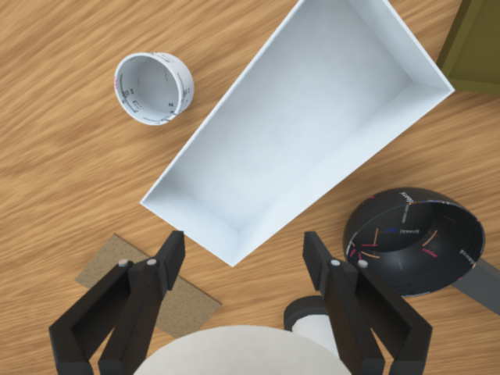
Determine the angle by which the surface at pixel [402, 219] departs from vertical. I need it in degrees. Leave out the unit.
90
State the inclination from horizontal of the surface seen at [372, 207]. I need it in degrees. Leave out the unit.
84
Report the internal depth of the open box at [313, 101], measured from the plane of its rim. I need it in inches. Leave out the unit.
1.9
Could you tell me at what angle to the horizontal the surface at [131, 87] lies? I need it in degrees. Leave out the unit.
89
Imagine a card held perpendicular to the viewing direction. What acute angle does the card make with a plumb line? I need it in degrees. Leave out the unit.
61
